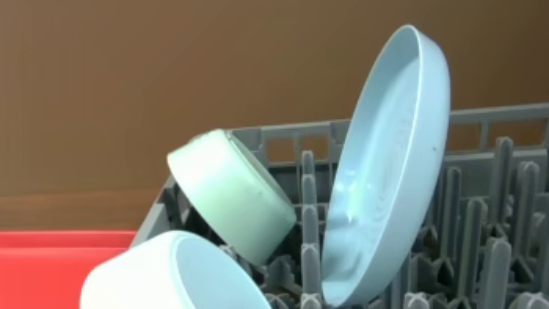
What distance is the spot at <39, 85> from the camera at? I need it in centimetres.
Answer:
60.6cm.
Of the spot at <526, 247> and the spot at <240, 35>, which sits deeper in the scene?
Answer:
The spot at <240, 35>.
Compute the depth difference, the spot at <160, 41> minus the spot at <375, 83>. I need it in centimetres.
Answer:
17.0cm.
